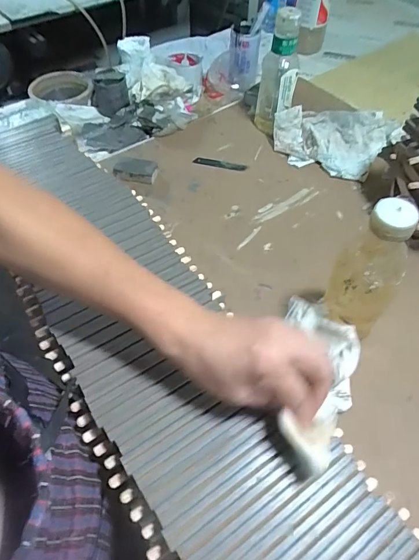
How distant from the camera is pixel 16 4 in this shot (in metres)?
1.099

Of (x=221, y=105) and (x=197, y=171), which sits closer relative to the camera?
(x=197, y=171)

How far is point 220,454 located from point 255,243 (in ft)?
1.166

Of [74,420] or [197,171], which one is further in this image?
[197,171]

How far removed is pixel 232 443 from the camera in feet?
1.071

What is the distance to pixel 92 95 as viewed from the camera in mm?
822

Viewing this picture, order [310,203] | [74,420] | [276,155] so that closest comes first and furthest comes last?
[74,420] → [310,203] → [276,155]

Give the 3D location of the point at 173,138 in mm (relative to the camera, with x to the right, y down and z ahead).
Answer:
(-71, -277, 770)

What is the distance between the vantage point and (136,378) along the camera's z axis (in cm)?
35.8

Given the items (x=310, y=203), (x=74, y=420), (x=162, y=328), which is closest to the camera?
(x=162, y=328)

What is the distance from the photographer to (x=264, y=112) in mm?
748

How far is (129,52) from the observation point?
35.34 inches

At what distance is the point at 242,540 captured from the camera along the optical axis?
11.25 inches

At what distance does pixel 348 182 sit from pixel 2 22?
1.027m

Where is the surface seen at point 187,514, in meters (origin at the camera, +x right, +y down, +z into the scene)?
(-0.017, 0.176, 0.296)

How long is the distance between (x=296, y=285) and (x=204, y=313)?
26.3 centimetres

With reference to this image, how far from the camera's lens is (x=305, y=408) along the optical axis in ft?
1.008

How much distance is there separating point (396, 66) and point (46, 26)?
97.7 cm

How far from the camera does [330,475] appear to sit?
31.3 cm

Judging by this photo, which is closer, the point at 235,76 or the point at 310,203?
the point at 310,203

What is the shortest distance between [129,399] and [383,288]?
0.897 feet

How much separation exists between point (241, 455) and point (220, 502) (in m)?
0.038

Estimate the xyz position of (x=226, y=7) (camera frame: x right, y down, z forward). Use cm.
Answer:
(6.3, -100.6, 145.8)
